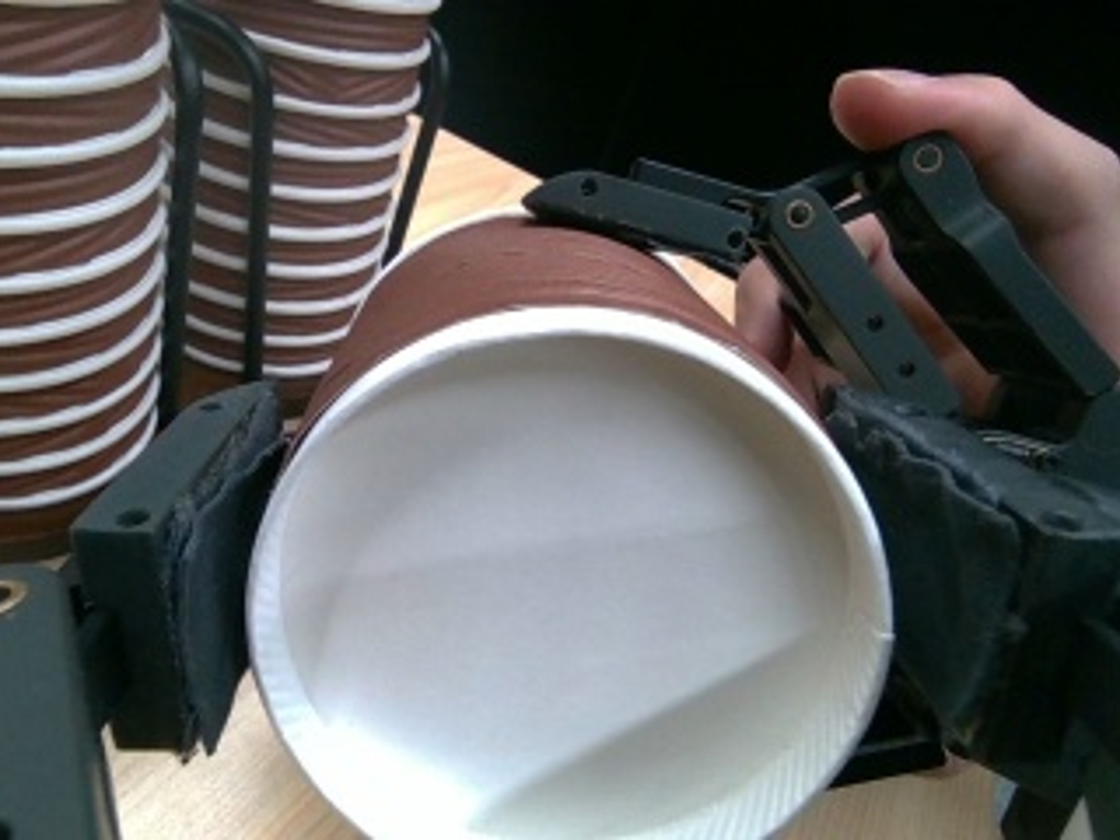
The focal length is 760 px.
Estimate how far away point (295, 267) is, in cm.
24.9
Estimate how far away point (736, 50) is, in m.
1.06
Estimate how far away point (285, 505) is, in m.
0.08
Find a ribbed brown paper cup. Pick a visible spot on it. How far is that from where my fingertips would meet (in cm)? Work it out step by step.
Where the fingertips would meet: pixel (537, 470), depth ~ 11.4 cm
Ribbed brown paper cup: pixel (568, 600), depth ~ 8.3 cm
Ahead = object depth - fingertip depth = 8.3 - 11.4 = -3.1 cm
Right of the fingertips ~ 0.1 cm
Down from the fingertips ~ 1.2 cm
Total distance = sqrt(ahead**2 + right**2 + down**2) = sqrt((-3.1)**2 + 0.1**2 + 1.2**2) = 3.3 cm
